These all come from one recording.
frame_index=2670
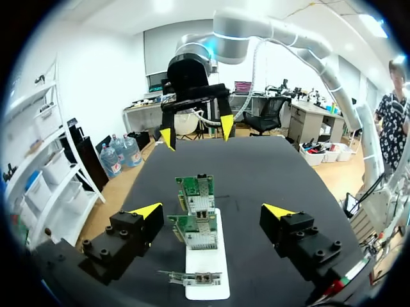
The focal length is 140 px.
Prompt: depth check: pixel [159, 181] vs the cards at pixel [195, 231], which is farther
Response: Pixel [159, 181]

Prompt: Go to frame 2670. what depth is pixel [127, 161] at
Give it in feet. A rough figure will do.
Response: About 6 feet

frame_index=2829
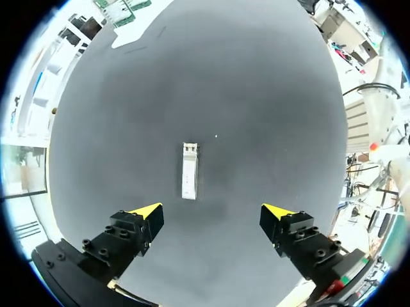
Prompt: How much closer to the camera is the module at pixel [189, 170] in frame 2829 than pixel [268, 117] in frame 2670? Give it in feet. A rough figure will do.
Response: 5 feet

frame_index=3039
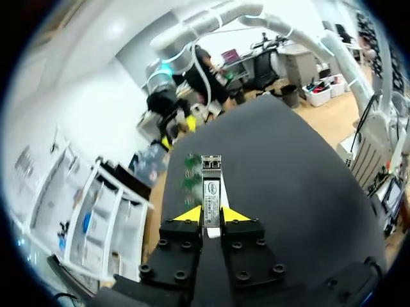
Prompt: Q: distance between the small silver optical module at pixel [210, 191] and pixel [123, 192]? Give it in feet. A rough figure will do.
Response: About 6 feet

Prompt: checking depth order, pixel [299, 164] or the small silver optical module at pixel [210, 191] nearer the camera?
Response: The small silver optical module at pixel [210, 191]

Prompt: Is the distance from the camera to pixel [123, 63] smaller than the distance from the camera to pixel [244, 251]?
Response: No

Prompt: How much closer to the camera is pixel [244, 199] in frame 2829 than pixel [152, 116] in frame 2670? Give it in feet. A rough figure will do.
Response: 9 feet

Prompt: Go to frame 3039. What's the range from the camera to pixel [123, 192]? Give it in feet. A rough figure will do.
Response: About 5 feet

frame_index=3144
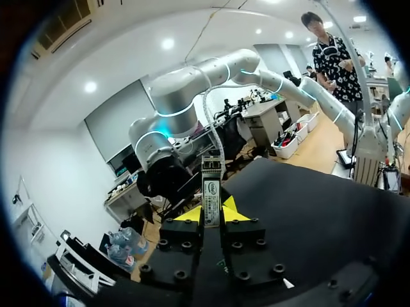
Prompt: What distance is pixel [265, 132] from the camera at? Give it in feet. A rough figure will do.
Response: About 6 feet

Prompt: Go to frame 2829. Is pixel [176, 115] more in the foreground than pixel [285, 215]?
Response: No

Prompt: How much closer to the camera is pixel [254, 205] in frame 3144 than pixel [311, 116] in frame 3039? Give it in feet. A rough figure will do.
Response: 3 feet

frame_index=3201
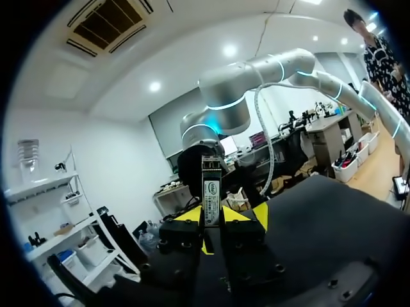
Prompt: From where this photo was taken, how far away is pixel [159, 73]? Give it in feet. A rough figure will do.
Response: About 6 feet

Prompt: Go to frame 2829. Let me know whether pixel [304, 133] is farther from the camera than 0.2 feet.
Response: Yes

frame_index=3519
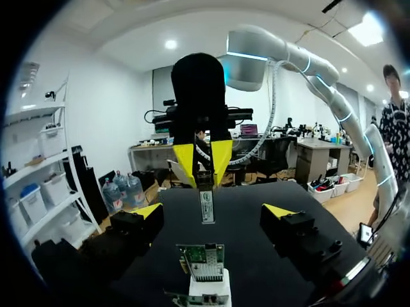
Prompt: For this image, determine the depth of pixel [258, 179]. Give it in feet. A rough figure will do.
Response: About 7 feet

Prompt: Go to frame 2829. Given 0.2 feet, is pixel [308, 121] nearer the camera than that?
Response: No

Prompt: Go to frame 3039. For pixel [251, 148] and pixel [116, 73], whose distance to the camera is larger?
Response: Pixel [116, 73]

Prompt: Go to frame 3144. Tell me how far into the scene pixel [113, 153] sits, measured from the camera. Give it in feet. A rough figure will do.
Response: About 8 feet

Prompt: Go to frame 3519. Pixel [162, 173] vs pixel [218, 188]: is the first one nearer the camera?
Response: No

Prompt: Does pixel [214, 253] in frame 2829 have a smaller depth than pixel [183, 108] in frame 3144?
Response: Yes

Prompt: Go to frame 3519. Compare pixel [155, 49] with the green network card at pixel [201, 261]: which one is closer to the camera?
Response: The green network card at pixel [201, 261]

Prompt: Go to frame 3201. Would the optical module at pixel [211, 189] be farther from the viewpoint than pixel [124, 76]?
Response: No

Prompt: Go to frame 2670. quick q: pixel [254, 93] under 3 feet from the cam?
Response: No

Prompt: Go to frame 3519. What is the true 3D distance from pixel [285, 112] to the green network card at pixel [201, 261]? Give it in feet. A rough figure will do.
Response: About 10 feet

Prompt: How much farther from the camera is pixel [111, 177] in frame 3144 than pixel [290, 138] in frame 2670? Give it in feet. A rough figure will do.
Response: 3 feet

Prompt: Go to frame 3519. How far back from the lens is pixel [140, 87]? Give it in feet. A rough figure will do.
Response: About 8 feet

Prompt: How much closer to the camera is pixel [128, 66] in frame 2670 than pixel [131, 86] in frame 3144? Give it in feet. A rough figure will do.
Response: 1 foot

